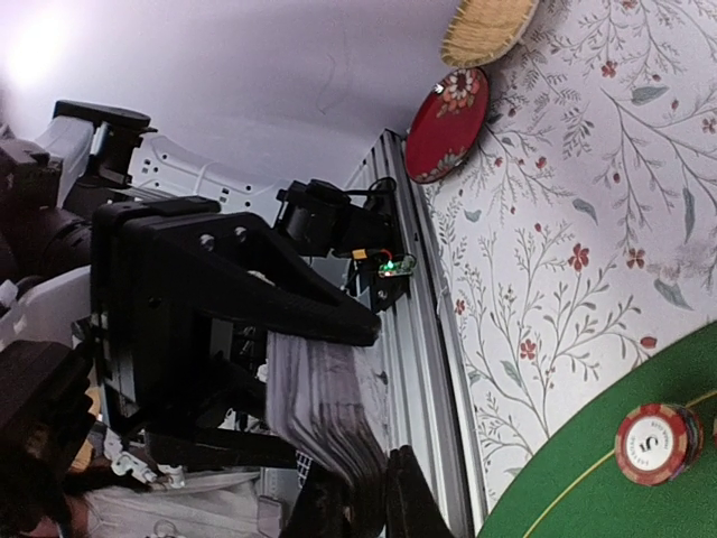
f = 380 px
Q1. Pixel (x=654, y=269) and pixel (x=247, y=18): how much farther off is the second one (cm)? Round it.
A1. 26 cm

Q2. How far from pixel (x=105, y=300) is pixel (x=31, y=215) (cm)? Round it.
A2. 10 cm

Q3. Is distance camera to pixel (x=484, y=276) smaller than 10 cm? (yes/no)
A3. no

